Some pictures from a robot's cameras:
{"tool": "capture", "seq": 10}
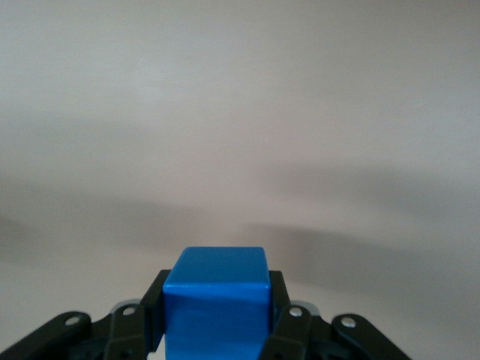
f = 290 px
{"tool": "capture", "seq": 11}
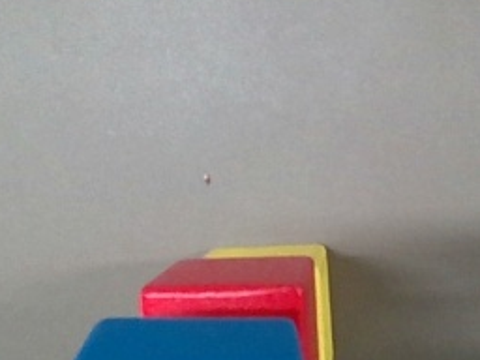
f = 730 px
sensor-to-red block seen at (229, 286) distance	20.8cm
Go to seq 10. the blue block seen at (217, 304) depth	12.5cm
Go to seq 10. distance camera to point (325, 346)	10.3cm
